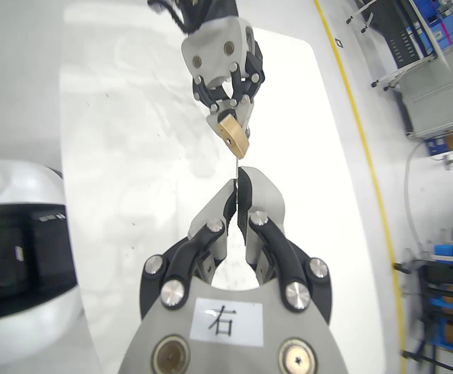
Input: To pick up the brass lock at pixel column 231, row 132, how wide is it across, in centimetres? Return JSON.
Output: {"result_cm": 2.5}
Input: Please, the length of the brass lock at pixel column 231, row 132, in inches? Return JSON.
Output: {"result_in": 1.8}
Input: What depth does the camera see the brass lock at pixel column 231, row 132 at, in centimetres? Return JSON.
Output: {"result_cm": 18.5}
